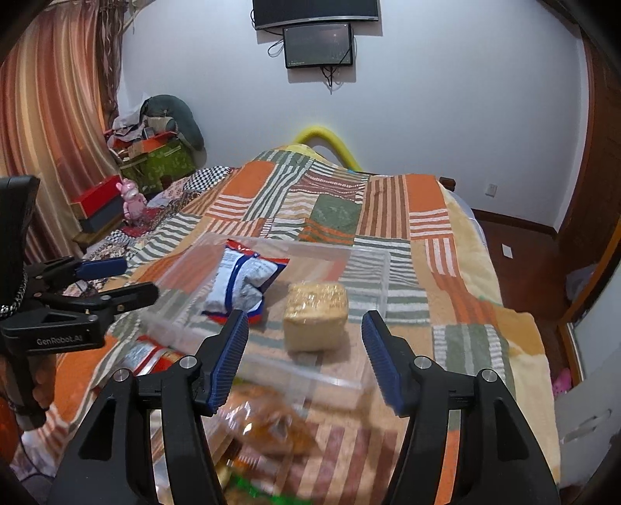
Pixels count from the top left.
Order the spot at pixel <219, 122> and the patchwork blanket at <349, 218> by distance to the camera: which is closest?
The patchwork blanket at <349, 218>.
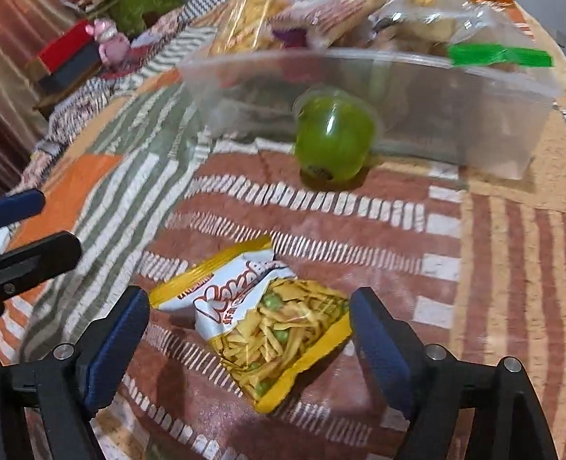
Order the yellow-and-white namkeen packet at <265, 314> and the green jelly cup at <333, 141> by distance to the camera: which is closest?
The yellow-and-white namkeen packet.
